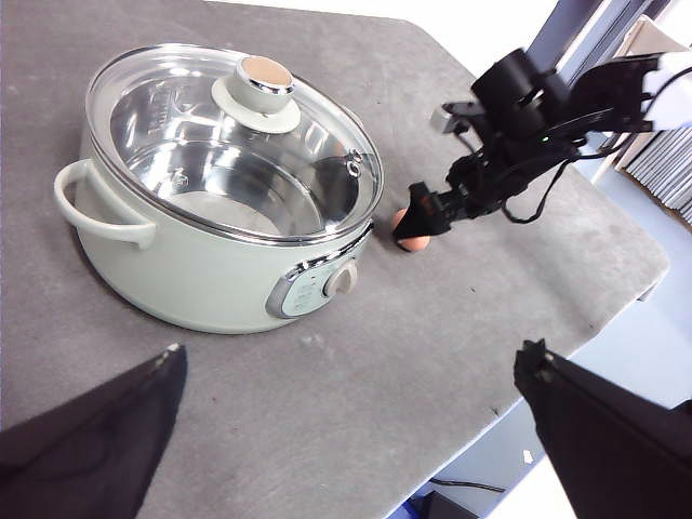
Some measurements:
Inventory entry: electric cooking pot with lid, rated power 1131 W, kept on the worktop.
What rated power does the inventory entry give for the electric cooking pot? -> The entry gives a rated power of 1131 W.
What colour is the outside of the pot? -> Pale green
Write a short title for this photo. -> Robot arm beside a cooking pot
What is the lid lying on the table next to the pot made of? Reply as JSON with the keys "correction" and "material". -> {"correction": "The lid is not lying on the table; it is sitting on top of the pot.", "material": "clear glass with a metal rim"}
Still short of the pot at pixel (x=222, y=188) after the jaws advance 50 centimeters straight ahead? Answer yes or no. -> no
